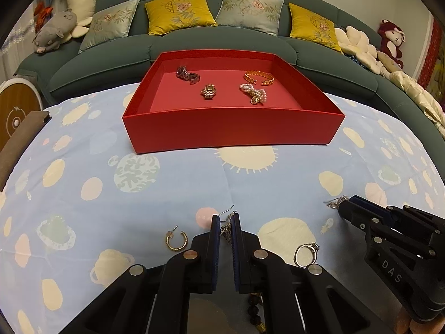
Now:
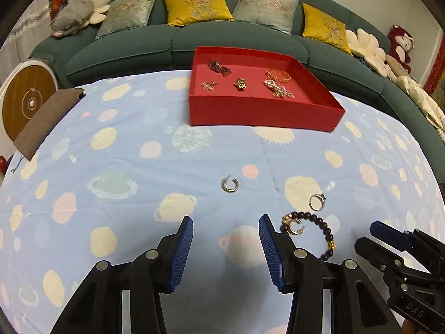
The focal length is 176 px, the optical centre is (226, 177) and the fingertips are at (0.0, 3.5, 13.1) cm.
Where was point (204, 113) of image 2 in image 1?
[150, 136]
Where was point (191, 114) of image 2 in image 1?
[131, 139]
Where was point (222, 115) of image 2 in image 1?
[176, 137]
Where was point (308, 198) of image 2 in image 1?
[293, 250]
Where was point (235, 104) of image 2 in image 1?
[193, 119]
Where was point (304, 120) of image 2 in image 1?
[291, 131]
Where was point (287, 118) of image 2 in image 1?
[268, 132]
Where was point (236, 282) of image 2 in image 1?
out of view
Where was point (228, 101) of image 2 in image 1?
[184, 117]
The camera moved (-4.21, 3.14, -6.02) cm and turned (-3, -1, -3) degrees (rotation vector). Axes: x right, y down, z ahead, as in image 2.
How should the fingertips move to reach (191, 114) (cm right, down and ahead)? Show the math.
In image 1: (131, 139)
Lens distortion: too large to triangulate
Estimated depth: about 21.0 cm
Right of the camera: about -4.5 cm
Down from the camera: about -8.0 cm
Offset = (right, down, depth) - fingertips = (-4.5, -8.0, 21.0) - (0.0, 3.5, 13.1) = (-4.5, -11.5, 7.9) cm
Between the fingers? no
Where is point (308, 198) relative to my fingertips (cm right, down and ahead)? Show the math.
In image 1: (293, 250)
Lens distortion: too large to triangulate
Estimated depth: about 18.7 cm
Right of the camera: about 9.5 cm
Down from the camera: about 2.4 cm
Offset = (right, down, depth) - fingertips = (9.5, 2.4, 18.7) - (0.0, 3.5, 13.1) = (9.5, -1.1, 5.6) cm
Between the fingers? no
